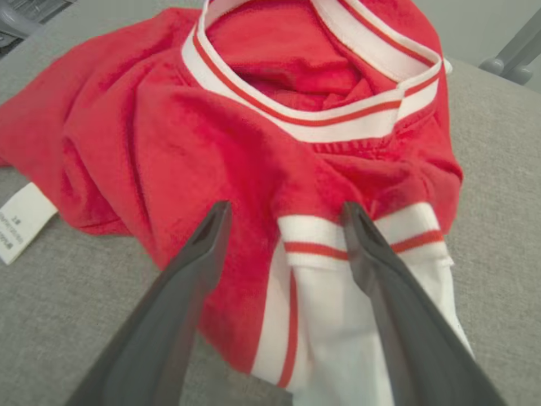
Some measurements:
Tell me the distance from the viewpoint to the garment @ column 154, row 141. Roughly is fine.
11 centimetres
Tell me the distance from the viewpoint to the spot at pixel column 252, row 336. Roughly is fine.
9 centimetres
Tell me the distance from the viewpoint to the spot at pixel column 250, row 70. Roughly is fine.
15 centimetres
